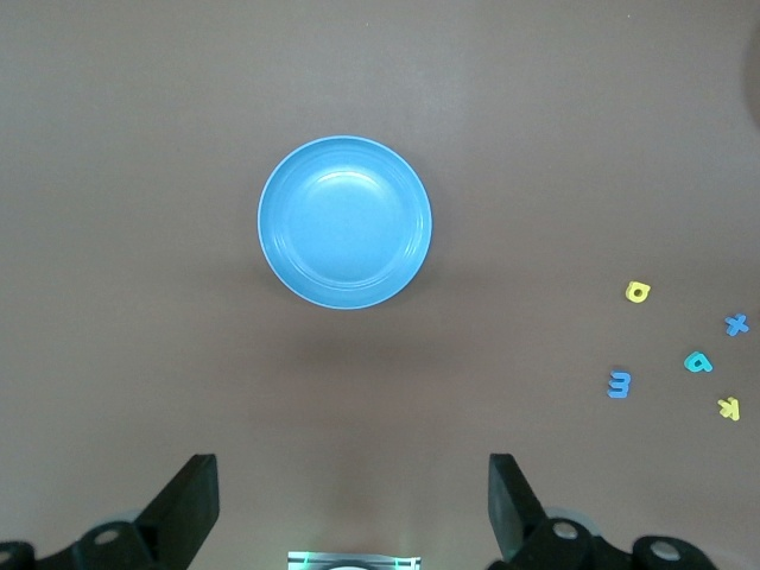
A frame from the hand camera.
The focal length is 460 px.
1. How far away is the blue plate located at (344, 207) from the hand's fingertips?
40.7 cm
